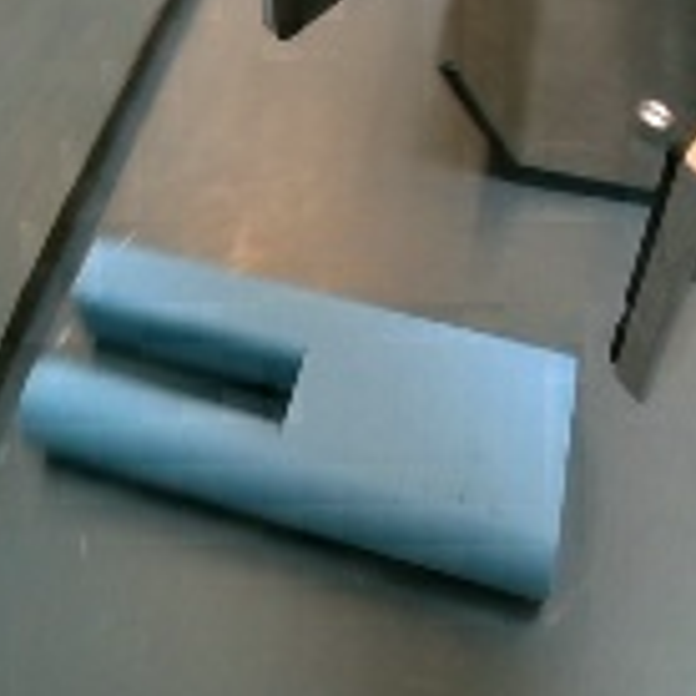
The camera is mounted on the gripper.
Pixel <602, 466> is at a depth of 222 mm.
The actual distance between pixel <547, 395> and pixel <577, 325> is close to 41 mm.
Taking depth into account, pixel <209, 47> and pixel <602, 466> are 199 mm apart.
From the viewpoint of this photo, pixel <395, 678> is 201 mm away.
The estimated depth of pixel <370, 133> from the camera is 290 mm.
